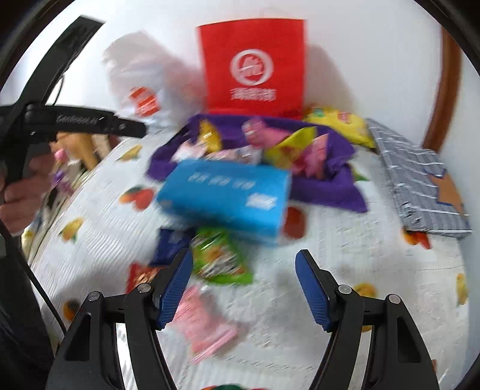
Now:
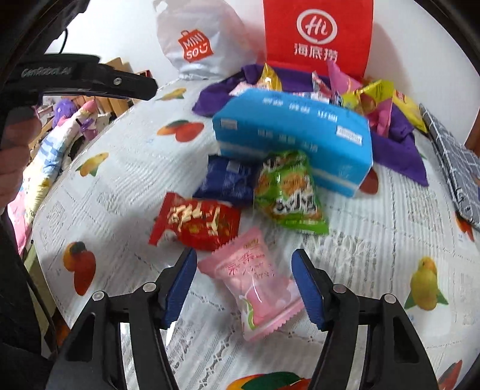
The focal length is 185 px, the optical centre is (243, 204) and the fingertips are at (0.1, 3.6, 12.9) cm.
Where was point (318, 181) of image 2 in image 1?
[243, 239]
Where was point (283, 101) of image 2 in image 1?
[208, 174]
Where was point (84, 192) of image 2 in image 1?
[69, 257]
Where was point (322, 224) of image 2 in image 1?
[247, 276]
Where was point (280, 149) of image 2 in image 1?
[207, 220]
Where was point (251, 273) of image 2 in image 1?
[189, 319]
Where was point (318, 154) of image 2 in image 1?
[235, 222]
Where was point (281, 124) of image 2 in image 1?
[203, 202]
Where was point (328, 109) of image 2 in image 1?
[248, 174]
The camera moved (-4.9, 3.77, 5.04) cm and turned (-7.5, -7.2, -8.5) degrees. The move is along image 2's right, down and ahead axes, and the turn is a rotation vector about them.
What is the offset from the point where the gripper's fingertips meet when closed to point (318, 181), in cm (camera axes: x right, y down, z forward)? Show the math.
Match in image 1: (243, 239)
Lens distortion: too large to triangulate
Depth by eye: about 17.2 cm
Right of the camera: about 7.4 cm
Down from the camera: about -2.3 cm
Offset = (right, down, depth) - fingertips = (7.4, -2.3, 17.2) - (0.1, 3.6, 12.9) = (7.3, -5.9, 4.3) cm
Between the fingers? no
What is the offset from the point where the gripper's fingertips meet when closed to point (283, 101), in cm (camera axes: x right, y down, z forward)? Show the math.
Match in image 1: (208, 174)
Lens distortion: too large to triangulate
Depth by eye: about 16.7 cm
Right of the camera: about 4.1 cm
Down from the camera: about -10.7 cm
Offset = (right, down, depth) - fingertips = (4.1, -10.7, 16.7) - (0.1, 3.6, 12.9) = (4.0, -14.3, 3.8) cm
Between the fingers? no
